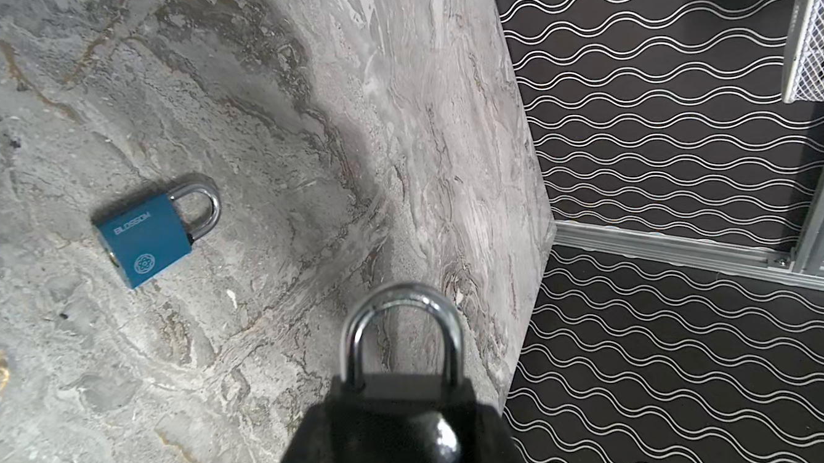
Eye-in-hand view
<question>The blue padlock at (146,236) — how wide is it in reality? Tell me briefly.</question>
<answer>About 3.5 cm, judging by the image.</answer>
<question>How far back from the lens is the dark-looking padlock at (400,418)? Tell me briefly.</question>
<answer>Approximately 8.2 cm.</answer>
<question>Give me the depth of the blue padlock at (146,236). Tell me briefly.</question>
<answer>Close to 21.5 cm.</answer>
